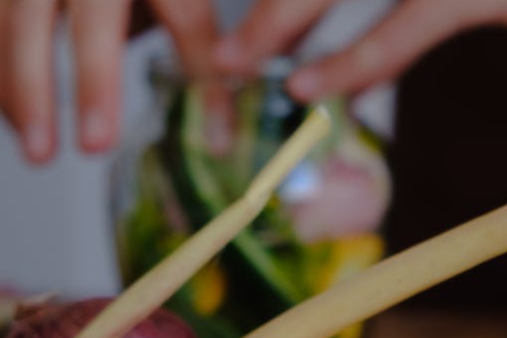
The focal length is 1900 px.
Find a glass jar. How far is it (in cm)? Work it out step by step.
Location: (280, 233)
Endpoints: (149, 113), (359, 331)
Span in pixels = √((359 − 149)² + (331 − 113)²) = 303 px
True span ≈ 15.0 cm
Depth = focal length × true span / span in pixels = 1900 × 15.0 / 303 = 94.1 cm
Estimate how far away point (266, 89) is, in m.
0.936
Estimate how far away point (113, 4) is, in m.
1.106
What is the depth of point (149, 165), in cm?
94.7
